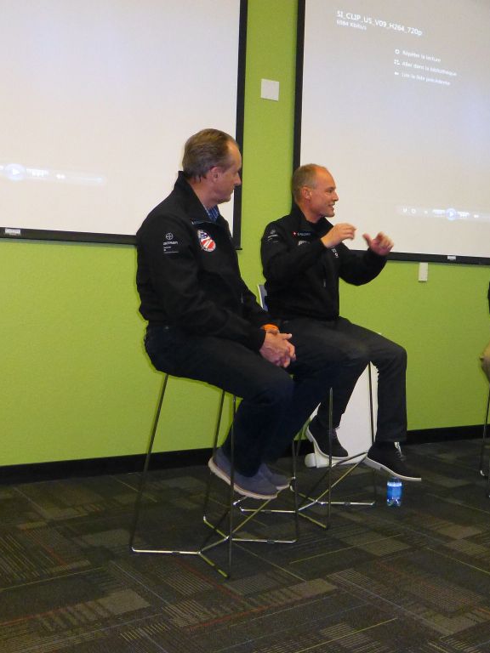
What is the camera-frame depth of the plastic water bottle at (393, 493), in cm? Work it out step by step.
Edges: (395, 479), (393, 507)
Real span parallel to the image plane ~ 11.0 cm
Apparent span = sqrt((395 - 393)**2 + (507 - 479)**2) = 28 px
Focal length ~ 740 px
Depth = focal length * real span / apparent span = 740 * 11.0 / 28 = 290.7 cm
